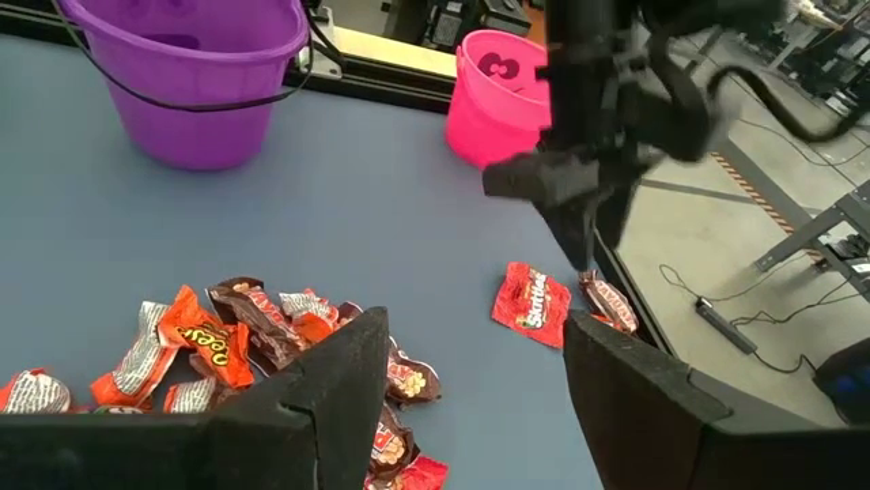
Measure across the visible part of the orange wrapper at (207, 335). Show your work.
Physical span ≈ 5.7 cm
Edges: (168, 310), (246, 360)
Apparent span = √((246 − 168)² + (360 − 310)²) = 93 px
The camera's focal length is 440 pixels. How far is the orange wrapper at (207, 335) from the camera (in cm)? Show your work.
Depth = focal length × physical span ÷ apparent span = 440 × 5.7 ÷ 93 = 27.0 cm
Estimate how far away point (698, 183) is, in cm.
278.1
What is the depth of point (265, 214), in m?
0.39
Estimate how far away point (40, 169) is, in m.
0.34
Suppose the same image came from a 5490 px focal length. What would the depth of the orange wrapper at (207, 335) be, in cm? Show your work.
Depth = focal length × physical span ÷ apparent span = 5490 × 5.7 ÷ 93 = 336.5 cm
